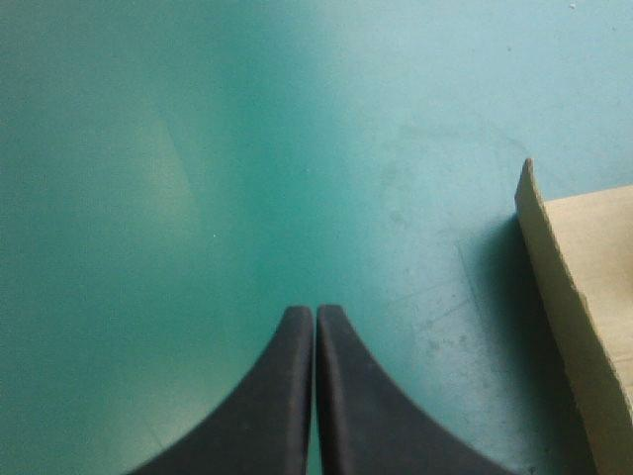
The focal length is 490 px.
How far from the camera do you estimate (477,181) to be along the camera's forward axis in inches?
11.85

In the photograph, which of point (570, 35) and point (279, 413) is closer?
point (279, 413)

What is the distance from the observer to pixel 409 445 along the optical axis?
6.4 cm

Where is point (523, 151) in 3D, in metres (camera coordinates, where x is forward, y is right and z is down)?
(0.302, 0.129, -0.038)

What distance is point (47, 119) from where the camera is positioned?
14.37 inches

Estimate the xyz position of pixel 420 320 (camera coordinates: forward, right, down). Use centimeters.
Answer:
(28.4, 6.3, 6.2)

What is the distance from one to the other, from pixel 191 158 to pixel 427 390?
0.697 feet

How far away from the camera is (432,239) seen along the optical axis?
0.295m

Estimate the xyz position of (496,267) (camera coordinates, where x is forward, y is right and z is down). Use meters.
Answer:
(0.285, 0.106, 0.032)

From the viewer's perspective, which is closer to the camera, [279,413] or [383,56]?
[279,413]

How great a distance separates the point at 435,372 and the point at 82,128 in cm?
29.3

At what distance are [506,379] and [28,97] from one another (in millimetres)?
380

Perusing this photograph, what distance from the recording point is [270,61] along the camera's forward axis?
0.351 m

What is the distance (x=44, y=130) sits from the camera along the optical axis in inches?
14.28

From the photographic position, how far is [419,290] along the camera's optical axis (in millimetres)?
289

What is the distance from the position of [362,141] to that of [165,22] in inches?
7.08

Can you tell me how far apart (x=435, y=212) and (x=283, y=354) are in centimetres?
22.5

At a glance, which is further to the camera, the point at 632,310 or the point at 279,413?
the point at 632,310

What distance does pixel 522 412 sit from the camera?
0.264 m

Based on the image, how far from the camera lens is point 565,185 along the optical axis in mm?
293

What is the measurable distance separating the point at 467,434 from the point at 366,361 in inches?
8.29
